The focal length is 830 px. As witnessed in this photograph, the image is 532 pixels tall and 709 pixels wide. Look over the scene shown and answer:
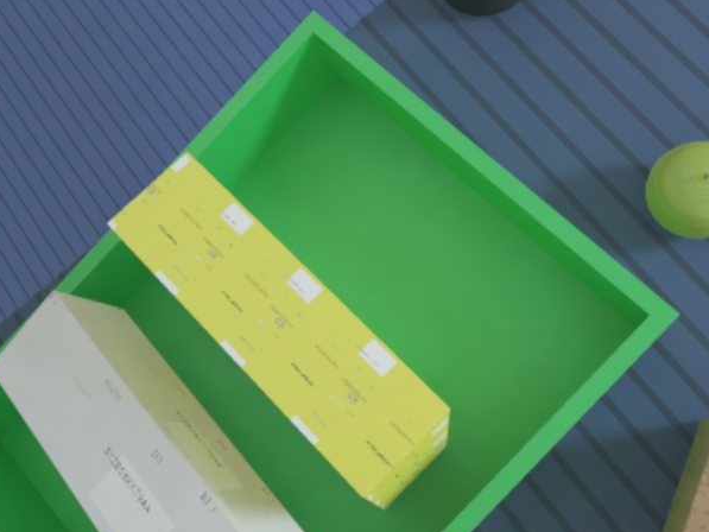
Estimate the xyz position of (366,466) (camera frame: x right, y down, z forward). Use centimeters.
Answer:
(0.6, 9.6, 39.7)

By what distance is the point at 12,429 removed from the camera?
24.58 inches

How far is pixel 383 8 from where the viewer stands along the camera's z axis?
0.625 meters

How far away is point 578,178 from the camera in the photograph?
0.568 metres

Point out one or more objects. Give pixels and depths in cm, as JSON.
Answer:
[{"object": "box", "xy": [286, 331], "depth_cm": 42.2}]

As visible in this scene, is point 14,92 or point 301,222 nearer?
point 301,222

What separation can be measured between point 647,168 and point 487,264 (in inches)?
4.87

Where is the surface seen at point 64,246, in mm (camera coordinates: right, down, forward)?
(-595, -40, 1685)

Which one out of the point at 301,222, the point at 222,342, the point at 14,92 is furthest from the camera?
the point at 14,92

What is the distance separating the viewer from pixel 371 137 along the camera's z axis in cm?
60.4

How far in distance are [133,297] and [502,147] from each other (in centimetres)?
29.4

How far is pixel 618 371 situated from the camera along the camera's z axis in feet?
1.536

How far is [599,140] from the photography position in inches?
22.45

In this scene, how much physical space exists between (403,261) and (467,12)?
0.613 feet

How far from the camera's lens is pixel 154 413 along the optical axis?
1.533 ft

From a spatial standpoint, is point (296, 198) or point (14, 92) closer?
point (296, 198)

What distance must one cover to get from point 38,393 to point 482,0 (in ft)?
1.283

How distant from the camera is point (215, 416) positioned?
59.1 cm
